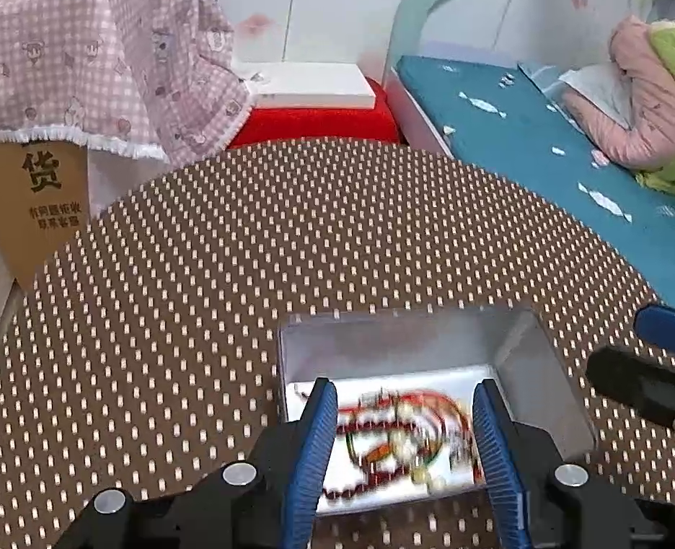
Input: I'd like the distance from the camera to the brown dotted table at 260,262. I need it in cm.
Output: 33.4 centimetres.
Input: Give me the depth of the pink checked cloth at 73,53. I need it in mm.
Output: 661 millimetres.
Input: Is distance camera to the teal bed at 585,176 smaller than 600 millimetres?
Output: No.
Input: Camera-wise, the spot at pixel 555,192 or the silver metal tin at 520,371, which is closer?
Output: The silver metal tin at 520,371.
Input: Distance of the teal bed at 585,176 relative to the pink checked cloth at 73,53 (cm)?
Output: 128.0 centimetres.
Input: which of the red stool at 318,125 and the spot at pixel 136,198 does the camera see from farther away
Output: The red stool at 318,125.
